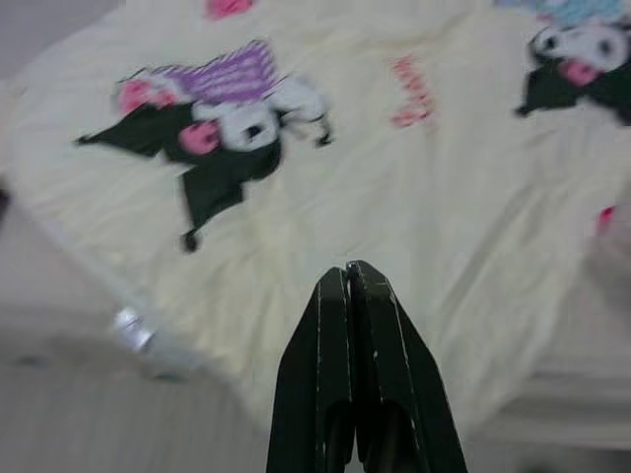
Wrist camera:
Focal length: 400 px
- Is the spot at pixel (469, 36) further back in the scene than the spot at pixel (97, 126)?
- Yes.
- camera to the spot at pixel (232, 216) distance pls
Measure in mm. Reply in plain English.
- From the lens, the spot at pixel (232, 216) is about 378 mm away.
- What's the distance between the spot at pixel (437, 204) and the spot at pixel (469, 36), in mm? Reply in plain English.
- The straight-line distance between the spot at pixel (437, 204) and the spot at pixel (469, 36) is 269 mm.
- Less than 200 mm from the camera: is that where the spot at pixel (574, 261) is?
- No.
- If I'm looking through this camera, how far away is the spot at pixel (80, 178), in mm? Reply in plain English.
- The distance from the camera to the spot at pixel (80, 178) comes out to 401 mm.
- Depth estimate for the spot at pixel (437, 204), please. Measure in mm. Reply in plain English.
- The camera sees the spot at pixel (437, 204) at a depth of 383 mm.
